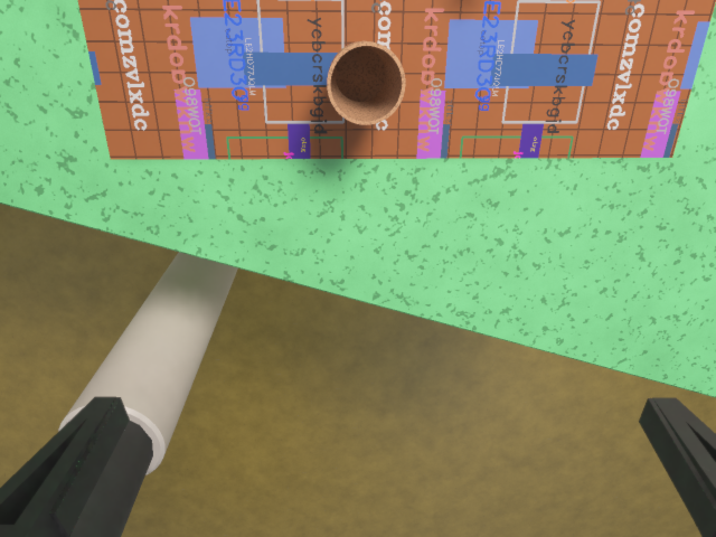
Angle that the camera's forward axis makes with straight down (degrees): 26
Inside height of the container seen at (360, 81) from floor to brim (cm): 6.3
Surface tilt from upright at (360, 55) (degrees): 90
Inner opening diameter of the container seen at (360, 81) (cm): 3.9
